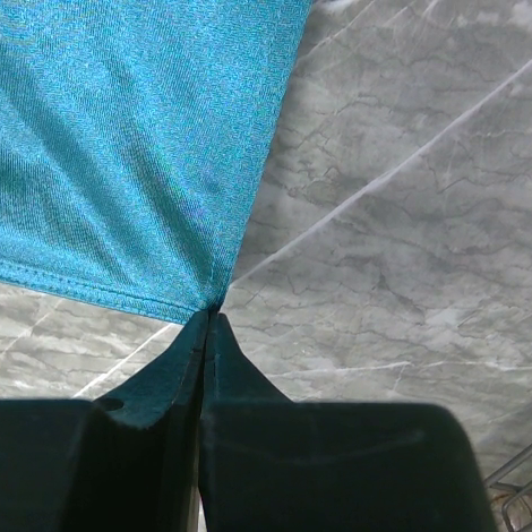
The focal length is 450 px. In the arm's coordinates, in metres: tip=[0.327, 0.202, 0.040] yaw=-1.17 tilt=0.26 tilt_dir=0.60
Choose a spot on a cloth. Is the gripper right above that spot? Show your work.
Cloth: pixel (66, 147)
Spot straight below the gripper: (214, 285)
Gap right in the image ≈ -0.047 m
Gap up in the image ≈ 0.051 m
Image right, in the arm's axes = (cos(yaw), sin(yaw)) = (cos(-1.17), sin(-1.17)) = (0.390, -0.921)
Image up, in the arm's axes = (-sin(yaw), cos(yaw)) = (0.921, 0.390)
Move = gap right · image right + gap up · image up = -0.047 · (0.390, -0.921) + 0.051 · (0.921, 0.390) = (0.029, 0.063) m
New position = tip + move = (0.327, 0.202) + (0.029, 0.063) = (0.356, 0.265) m
Length of the move = √(0.029² + 0.063²) = 0.069 m
Lined up (within 0.02 m)? 0.069 ≥ 0.02, so no
